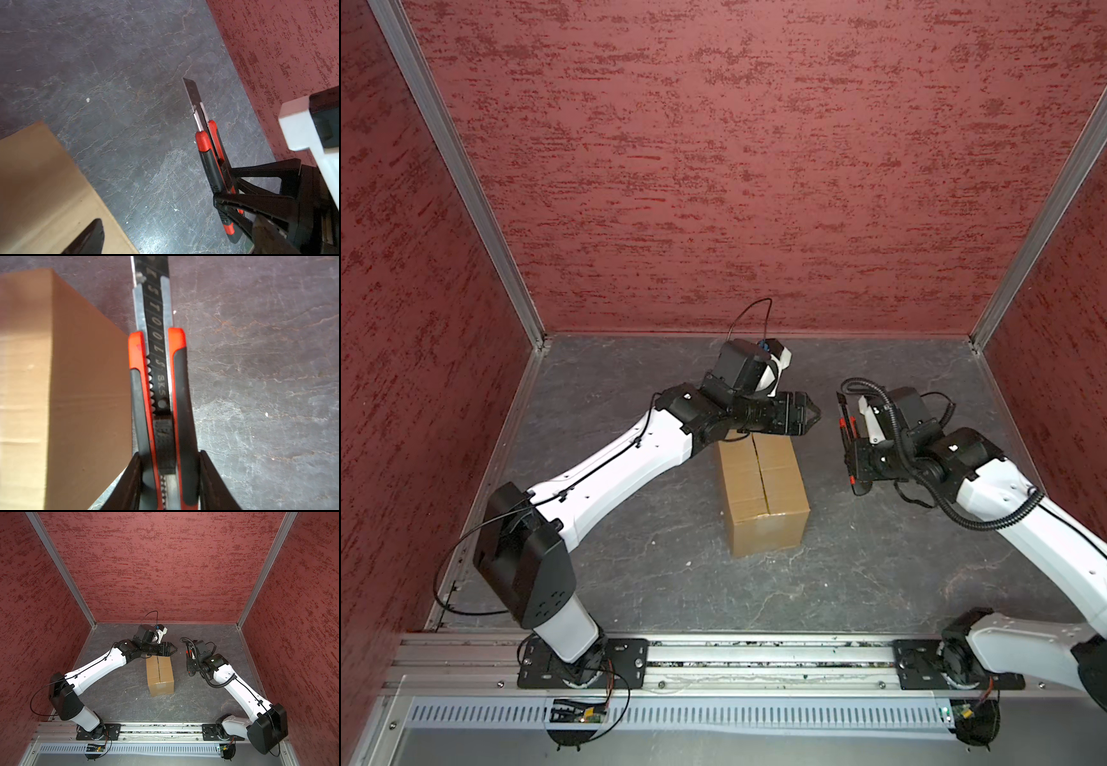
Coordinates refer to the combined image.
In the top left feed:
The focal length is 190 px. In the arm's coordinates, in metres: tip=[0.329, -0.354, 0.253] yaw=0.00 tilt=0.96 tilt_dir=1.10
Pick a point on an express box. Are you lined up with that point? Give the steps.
Express box: pixel (15, 185)
Spot straight below the gripper: (88, 206)
Offset right in the picture ≈ -0.074 m
Offset up in the picture ≈ 0.021 m
Picture right, in the arm's axes = (cos(yaw), sin(yaw)) = (cos(0.00), sin(0.00)) = (1.000, 0.000)
Picture up, in the arm's axes = (-sin(yaw), cos(yaw)) = (0.000, 1.000)
Move = offset right * picture right + offset up * picture up = -0.074 * (1.000, 0.000) + 0.021 * (0.000, 1.000) = (-0.074, 0.021) m
New position = tip + move = (0.329, -0.354) + (-0.074, 0.021) = (0.255, -0.333) m
Distance to move = sqrt((-0.074)^2 + 0.021^2) = 0.077 m
Lined up (within 0.02 m)? 0.077 >= 0.02, so no
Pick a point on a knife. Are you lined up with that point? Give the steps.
Knife: pixel (211, 154)
Spot straight below the gripper: (88, 206)
Offset right in the picture ≈ 0.069 m
Offset up in the picture ≈ 0.050 m
Picture right, in the arm's axes = (cos(yaw), sin(yaw)) = (cos(0.00), sin(0.00)) = (1.000, 0.000)
Picture up, in the arm's axes = (-sin(yaw), cos(yaw)) = (0.000, 1.000)
Move = offset right * picture right + offset up * picture up = 0.069 * (1.000, 0.000) + 0.050 * (0.000, 1.000) = (0.069, 0.050) m
New position = tip + move = (0.329, -0.354) + (0.069, 0.050) = (0.398, -0.304) m
Distance to move = sqrt(0.069^2 + 0.050^2) = 0.085 m
Lined up (within 0.02 m)? 0.085 >= 0.02, so no
